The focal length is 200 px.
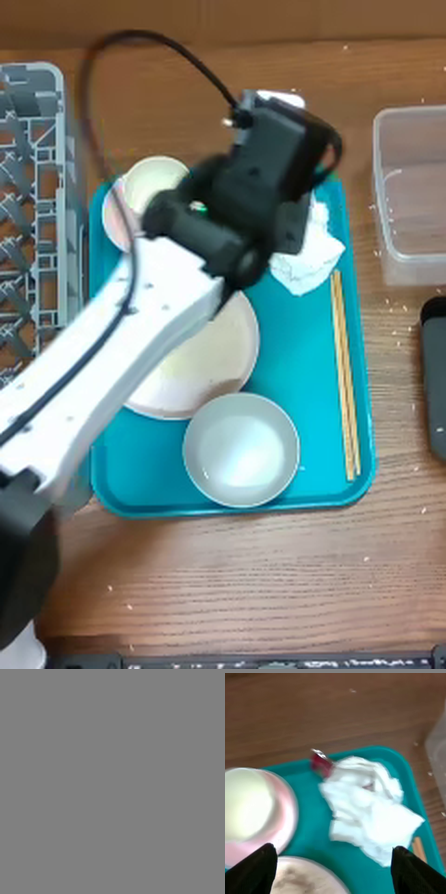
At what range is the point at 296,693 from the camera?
34.8 cm

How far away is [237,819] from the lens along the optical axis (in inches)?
7.91

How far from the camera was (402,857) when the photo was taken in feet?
0.27

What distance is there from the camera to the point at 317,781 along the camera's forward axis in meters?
0.30

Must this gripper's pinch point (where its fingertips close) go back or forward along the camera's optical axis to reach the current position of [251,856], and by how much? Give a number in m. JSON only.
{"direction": "back", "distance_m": 0.017}

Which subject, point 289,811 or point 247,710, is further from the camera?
point 247,710

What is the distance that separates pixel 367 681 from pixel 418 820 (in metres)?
0.25

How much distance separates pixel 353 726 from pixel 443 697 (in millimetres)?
161

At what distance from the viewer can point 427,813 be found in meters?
0.28

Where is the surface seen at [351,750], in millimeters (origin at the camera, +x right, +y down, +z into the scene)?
(23, -49, 293)

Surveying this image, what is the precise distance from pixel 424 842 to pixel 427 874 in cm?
21.9

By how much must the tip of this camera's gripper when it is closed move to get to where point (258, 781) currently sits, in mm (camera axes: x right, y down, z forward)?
(-78, -36, 110)

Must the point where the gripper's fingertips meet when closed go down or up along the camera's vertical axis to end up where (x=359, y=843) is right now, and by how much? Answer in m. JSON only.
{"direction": "down", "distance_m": 0.040}

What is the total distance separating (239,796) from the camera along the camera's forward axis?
20.9cm

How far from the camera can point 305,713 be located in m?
0.34

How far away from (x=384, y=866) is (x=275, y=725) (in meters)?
0.27

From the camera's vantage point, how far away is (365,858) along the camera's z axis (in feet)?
0.87

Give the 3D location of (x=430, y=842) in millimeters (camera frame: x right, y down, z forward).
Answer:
(123, 76, 257)

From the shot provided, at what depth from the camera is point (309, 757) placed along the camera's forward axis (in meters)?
0.31

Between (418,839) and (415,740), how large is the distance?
15.0 cm

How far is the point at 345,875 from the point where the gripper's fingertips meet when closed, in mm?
186

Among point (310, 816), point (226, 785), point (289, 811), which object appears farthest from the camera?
point (310, 816)

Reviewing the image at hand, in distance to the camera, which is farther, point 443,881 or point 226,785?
point 226,785

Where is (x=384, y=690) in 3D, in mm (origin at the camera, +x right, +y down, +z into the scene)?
(85, -160, 342)

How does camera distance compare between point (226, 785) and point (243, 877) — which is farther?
point (226, 785)

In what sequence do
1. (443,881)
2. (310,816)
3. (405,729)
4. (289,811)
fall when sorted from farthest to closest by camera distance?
(405,729) > (310,816) > (289,811) > (443,881)

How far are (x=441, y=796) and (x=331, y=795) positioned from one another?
16.2cm
